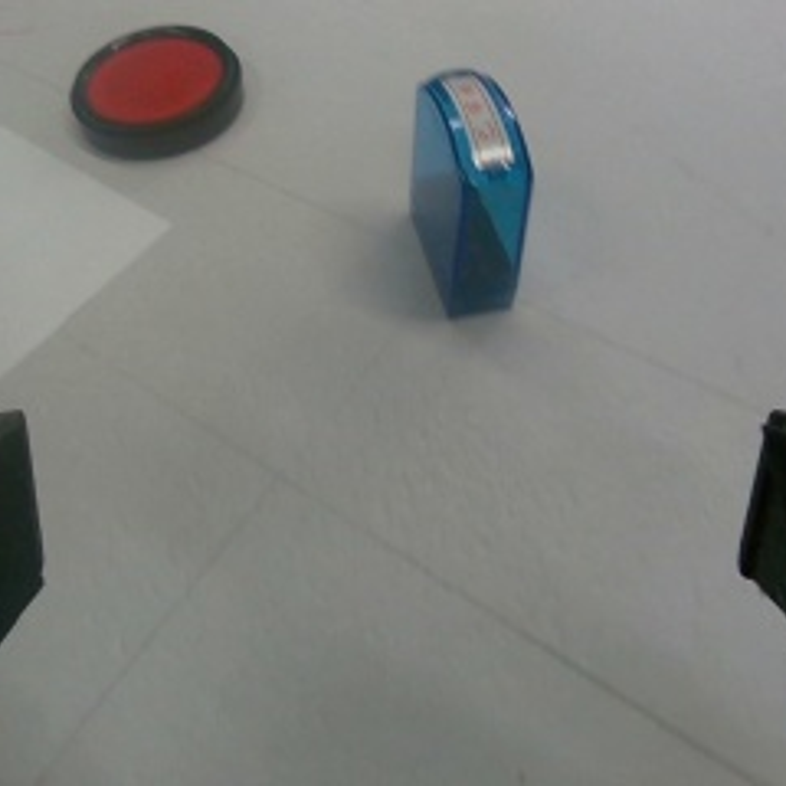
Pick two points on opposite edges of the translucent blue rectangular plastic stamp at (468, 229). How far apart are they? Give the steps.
True size ≈ 6.9 cm
Edge pixels: (463, 316), (479, 75)
Apparent size = √((479 - 463)² + (316 - 75)²) = 242 px
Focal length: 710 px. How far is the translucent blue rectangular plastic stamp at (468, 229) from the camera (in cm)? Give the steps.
Distance from the camera = focal length · true size / apparent size = 710 · 6.9 / 242 = 20.2 cm
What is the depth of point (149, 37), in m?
0.298
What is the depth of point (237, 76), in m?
0.281
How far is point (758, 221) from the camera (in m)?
0.236
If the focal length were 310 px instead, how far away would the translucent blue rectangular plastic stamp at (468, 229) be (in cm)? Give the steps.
Distance from the camera = focal length · true size / apparent size = 310 · 6.9 / 242 = 8.8 cm
